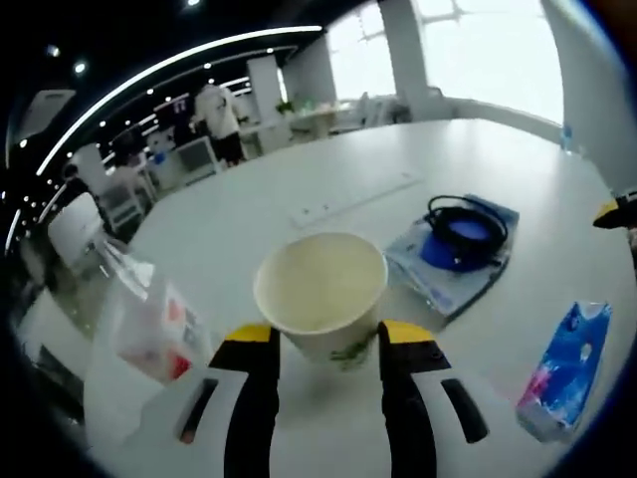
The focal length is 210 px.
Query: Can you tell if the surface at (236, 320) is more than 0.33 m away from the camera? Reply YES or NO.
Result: NO
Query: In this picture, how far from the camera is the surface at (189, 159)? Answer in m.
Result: 1.666 m
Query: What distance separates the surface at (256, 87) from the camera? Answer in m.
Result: 3.992 m
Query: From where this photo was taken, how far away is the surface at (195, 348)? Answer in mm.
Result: 86 mm
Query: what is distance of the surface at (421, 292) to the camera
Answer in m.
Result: 0.168 m
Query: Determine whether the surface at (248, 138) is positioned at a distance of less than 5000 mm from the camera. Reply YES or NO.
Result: YES
